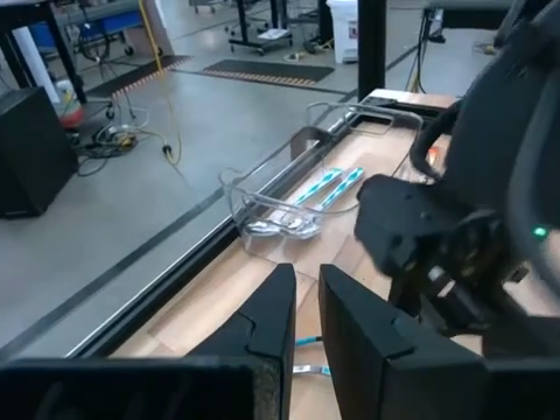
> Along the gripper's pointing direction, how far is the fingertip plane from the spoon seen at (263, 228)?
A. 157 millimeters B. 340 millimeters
B.
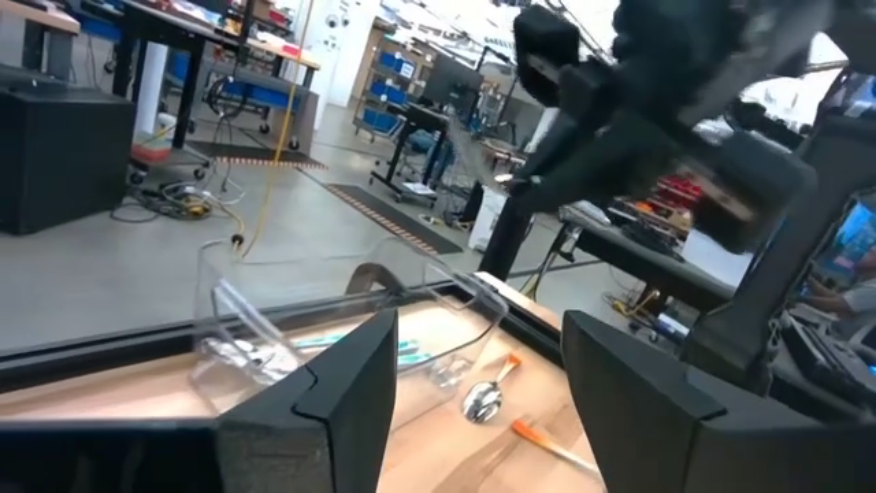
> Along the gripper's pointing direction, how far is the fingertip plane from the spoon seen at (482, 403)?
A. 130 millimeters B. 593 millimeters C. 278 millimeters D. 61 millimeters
C.
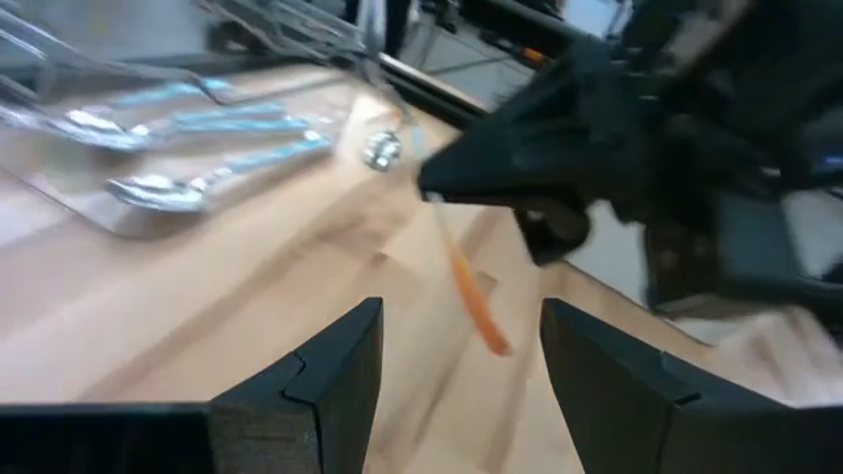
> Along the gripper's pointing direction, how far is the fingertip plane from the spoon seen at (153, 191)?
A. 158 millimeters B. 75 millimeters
A.
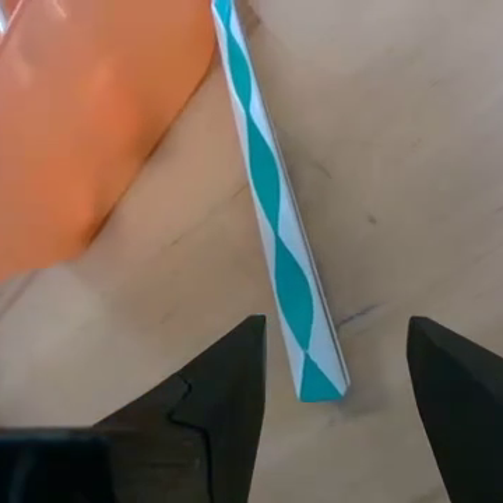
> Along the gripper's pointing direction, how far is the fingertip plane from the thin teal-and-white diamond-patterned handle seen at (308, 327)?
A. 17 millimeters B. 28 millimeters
A.
